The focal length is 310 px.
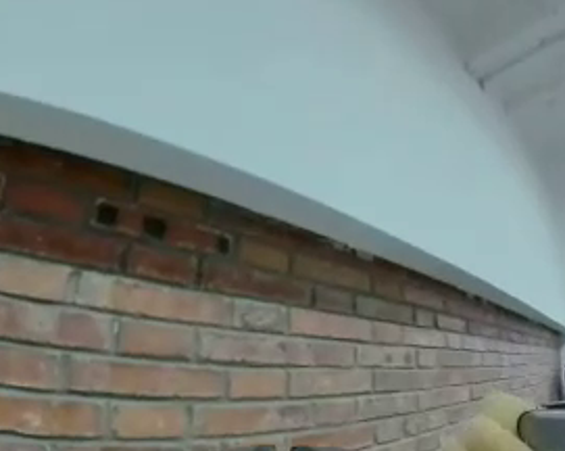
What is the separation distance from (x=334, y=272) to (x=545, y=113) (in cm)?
288.6

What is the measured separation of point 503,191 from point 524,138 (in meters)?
1.693

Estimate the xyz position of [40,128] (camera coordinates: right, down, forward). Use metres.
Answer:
(-0.298, -0.134, 0.342)

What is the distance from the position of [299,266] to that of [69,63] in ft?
1.632

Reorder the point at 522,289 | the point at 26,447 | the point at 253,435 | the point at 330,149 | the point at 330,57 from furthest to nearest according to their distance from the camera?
the point at 522,289, the point at 330,57, the point at 330,149, the point at 253,435, the point at 26,447

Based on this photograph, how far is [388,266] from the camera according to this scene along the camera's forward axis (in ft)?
2.615

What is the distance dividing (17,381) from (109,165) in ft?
1.103

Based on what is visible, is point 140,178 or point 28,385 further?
point 140,178

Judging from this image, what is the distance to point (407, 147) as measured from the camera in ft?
2.548

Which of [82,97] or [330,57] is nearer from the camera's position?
[82,97]

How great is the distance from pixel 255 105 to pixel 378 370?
23.70 inches

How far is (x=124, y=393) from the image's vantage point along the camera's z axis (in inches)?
14.11

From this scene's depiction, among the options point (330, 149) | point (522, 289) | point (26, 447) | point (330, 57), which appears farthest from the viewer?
point (522, 289)

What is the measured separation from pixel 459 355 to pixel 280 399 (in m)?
0.732

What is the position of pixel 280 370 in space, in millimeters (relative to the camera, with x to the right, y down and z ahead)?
(-3, 253, 512)

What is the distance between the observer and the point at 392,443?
1.982 ft

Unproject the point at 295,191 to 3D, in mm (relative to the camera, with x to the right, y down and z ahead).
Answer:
(19, -53, 483)

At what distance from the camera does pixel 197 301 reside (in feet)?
1.551

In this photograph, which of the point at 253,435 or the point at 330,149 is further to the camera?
the point at 330,149

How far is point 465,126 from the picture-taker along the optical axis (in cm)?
120.2

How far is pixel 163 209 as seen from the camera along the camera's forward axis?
1.625 ft

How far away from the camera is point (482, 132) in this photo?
1373 mm

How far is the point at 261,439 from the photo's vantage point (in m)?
0.441
